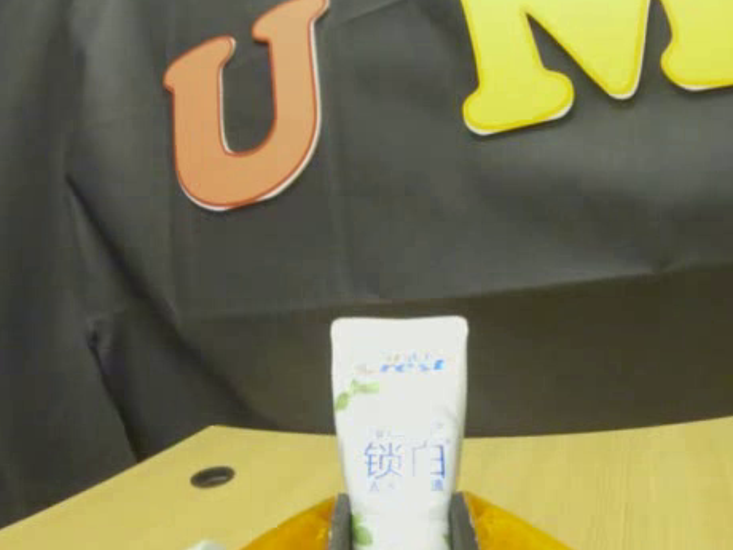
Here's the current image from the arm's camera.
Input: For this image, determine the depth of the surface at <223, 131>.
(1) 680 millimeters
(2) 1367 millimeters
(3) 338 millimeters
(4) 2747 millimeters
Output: 1
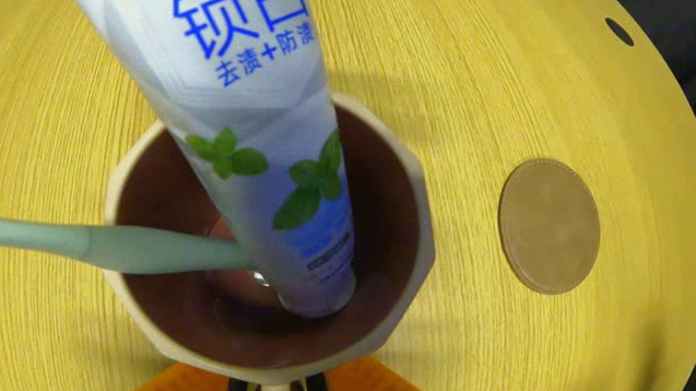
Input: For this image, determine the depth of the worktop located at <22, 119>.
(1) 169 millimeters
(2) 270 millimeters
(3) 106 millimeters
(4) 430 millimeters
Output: 1
